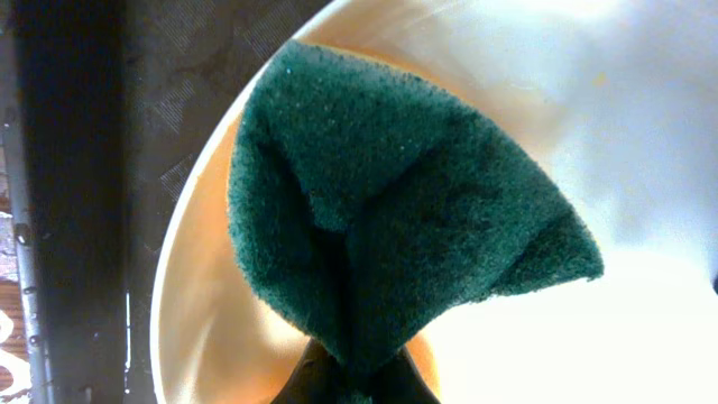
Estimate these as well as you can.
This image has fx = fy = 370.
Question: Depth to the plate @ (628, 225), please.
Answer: 4.4 in.

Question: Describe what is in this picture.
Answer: A bunched-up dark green cloth is held over a white dish with orange smears, which sits in a wet black tray.

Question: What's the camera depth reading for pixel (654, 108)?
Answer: 3.9 in.

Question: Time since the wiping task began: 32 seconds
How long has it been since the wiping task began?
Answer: It has been 32 seconds since the wiping task began.

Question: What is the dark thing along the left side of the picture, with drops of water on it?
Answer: A black tray

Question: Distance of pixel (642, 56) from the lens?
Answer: 3.7 in.

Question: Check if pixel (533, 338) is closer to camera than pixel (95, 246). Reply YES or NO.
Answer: NO.

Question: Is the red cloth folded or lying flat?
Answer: The cloth is dark green, not red, and it is folded and bunched up.

